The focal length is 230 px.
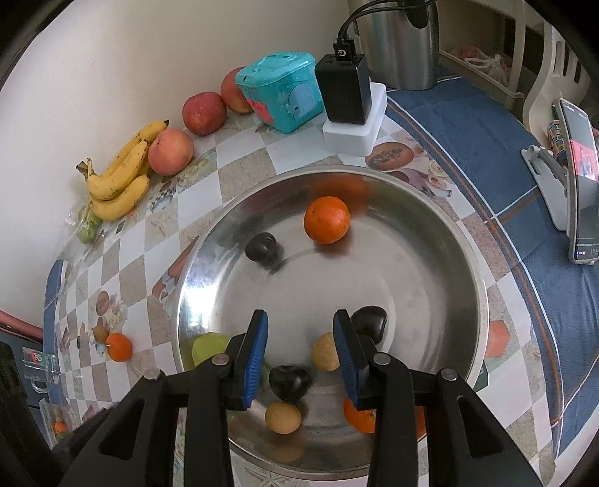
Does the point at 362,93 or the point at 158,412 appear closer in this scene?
the point at 158,412

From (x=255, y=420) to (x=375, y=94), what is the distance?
336 millimetres

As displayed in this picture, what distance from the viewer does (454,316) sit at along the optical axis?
12.6cm

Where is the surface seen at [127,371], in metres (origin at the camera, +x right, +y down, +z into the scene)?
(-0.214, 0.142, 0.203)

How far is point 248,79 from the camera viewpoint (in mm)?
186

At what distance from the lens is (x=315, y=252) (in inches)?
7.36

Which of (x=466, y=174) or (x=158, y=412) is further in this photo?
(x=466, y=174)

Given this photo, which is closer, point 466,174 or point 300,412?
point 300,412

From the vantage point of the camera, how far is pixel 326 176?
0.574 ft

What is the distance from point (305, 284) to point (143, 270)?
0.696 ft

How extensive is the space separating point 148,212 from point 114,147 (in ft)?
0.722

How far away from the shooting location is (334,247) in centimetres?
18.4

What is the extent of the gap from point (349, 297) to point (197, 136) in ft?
1.143

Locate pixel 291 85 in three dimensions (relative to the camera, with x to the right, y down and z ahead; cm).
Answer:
(-0.8, -18.2, 19.3)

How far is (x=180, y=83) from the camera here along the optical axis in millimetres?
275

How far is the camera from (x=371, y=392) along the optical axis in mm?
63

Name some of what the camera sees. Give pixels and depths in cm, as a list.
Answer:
- dark round plum [290,382]: 13.6 cm
- wide shiny steel bowl [464,262]: 12.0 cm
- tan round fruit [283,418]: 12.8 cm
- round orange [327,220]: 16.1 cm

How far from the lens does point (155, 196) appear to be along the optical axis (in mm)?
291
